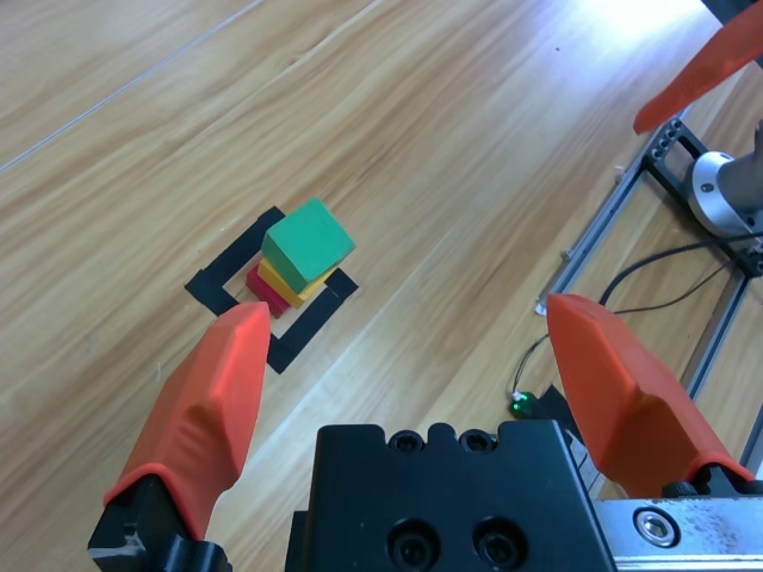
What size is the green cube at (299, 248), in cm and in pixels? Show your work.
True size ≈ 5.1 cm
Edge pixels: (275, 267), (336, 221)
Size in the image = √((336 − 275)² + (267 − 221)²) = 76 px
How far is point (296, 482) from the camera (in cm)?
36.5
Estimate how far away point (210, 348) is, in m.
0.106
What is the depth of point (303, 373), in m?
0.385
